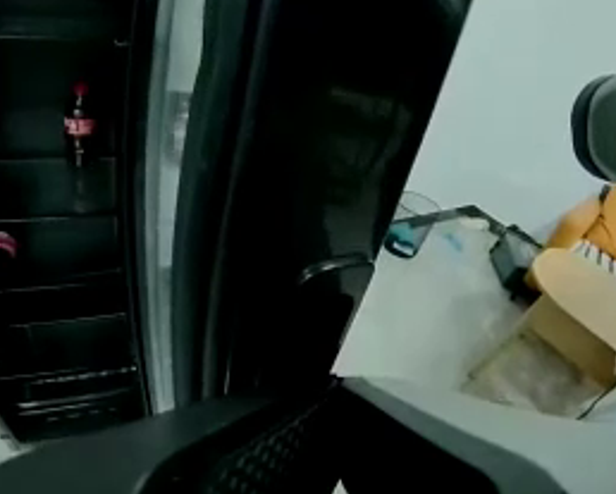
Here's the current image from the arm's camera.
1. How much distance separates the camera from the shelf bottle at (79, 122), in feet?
around 1.9 ft
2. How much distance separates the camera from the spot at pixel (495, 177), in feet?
around 6.7 ft
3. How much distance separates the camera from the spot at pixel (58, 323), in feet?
around 2.6 ft
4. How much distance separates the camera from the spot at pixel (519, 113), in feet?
around 5.8 ft
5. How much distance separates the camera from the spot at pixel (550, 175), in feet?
around 6.0 ft
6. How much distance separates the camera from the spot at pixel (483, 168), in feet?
around 6.2 ft
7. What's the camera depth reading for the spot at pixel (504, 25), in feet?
around 4.2 ft
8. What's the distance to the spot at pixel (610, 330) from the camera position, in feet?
around 2.8 ft
